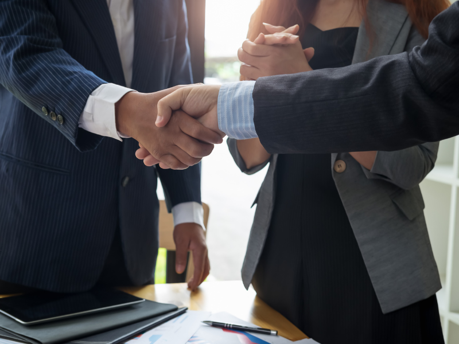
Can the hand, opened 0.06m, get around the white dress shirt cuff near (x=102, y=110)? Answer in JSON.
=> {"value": false}
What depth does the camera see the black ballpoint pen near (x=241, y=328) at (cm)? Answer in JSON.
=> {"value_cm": 88.1}
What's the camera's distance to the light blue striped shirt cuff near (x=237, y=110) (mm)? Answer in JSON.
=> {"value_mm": 833}
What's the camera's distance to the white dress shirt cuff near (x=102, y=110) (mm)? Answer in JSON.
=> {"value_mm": 899}
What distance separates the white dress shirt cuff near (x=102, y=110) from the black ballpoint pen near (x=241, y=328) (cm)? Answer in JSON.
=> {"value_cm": 45.4}
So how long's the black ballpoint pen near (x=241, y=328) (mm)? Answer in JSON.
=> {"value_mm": 131}
